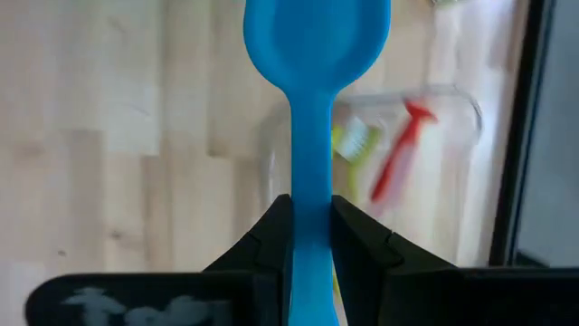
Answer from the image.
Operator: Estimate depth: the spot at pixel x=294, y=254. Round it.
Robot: ~0.10 m
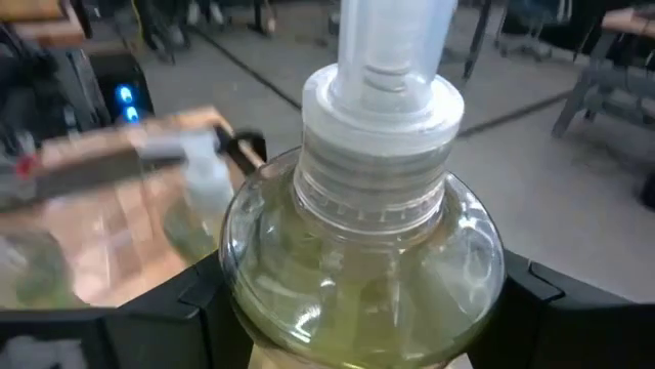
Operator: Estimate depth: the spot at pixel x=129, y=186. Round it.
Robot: ~0.52 m
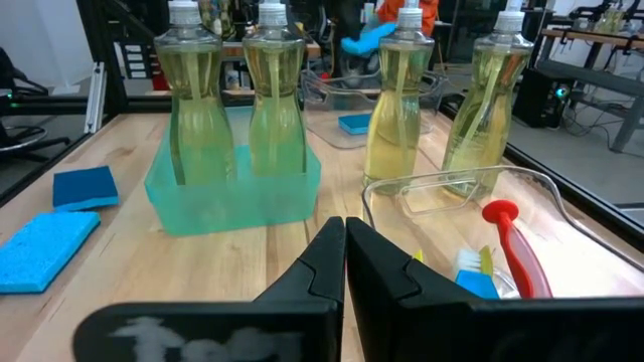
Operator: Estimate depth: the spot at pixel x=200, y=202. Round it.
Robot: ~0.33 m
